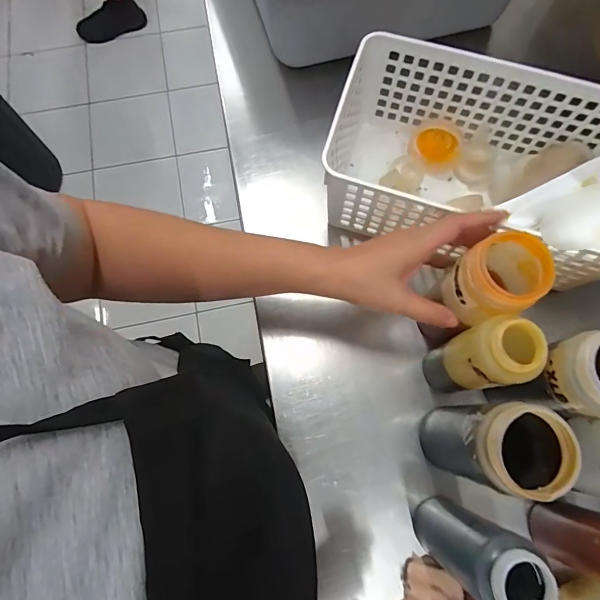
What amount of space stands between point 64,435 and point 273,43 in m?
0.47

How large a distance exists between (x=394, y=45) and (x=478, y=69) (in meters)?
0.08

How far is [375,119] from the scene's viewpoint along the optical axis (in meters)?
0.47

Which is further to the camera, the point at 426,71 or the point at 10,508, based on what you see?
the point at 426,71

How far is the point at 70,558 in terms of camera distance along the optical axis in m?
0.14

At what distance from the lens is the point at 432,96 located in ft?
1.39

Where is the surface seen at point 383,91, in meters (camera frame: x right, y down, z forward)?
(0.093, -0.232, 0.439)

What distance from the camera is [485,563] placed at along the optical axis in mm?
248

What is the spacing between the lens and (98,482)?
15.4cm

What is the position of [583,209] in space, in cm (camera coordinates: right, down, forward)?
(26.4, -8.5, 36.9)

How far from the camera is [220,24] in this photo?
0.89 meters

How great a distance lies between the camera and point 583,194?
37.0 cm

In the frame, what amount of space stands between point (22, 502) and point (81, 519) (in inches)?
0.83

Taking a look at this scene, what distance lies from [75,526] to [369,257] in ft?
0.79

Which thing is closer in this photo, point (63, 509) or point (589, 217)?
point (63, 509)

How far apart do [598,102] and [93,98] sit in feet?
6.10

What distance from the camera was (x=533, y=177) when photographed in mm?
433

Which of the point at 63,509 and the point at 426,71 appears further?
the point at 426,71

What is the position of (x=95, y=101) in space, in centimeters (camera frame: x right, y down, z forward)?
(-83.6, -81.8, 166.0)

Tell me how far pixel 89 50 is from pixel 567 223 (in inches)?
81.20

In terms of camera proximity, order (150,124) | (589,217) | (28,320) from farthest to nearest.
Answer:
(150,124) > (589,217) > (28,320)

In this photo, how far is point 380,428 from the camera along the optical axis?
53.6 centimetres

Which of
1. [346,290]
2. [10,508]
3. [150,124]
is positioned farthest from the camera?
[150,124]
